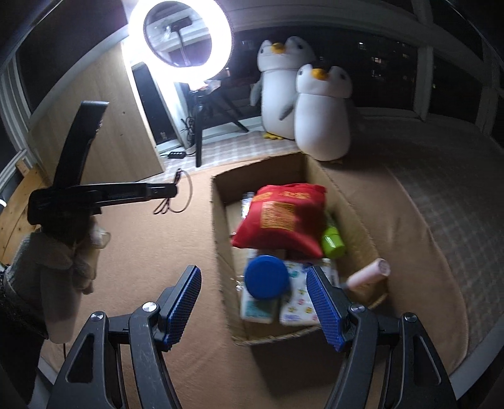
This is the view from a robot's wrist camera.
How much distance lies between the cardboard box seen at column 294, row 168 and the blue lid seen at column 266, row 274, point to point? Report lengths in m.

About 0.209 m

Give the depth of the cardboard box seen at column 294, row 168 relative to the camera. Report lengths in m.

About 0.331 m

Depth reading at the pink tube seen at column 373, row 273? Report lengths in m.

About 0.154 m

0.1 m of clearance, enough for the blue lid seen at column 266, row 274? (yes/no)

Yes

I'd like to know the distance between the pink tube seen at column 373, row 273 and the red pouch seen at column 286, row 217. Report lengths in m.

About 0.112 m

